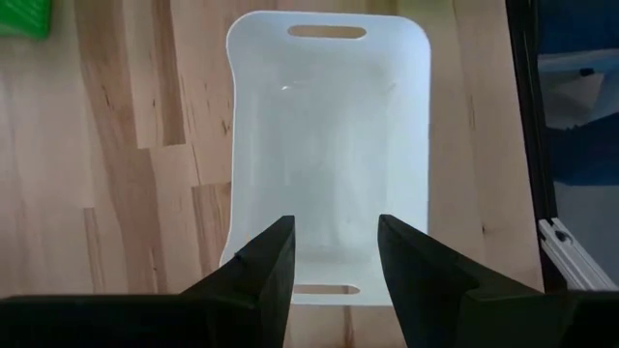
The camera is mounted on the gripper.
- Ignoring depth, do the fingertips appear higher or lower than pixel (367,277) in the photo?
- higher
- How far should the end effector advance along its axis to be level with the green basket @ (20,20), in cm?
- approx. 19.1 centimeters
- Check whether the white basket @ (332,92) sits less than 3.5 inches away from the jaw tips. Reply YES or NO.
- NO
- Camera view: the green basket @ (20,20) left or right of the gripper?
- left
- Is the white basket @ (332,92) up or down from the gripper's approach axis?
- up
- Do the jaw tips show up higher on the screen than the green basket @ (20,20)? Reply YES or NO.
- NO
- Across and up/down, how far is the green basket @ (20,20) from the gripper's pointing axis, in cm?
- 25.4 centimeters to the left, 8.9 centimeters up
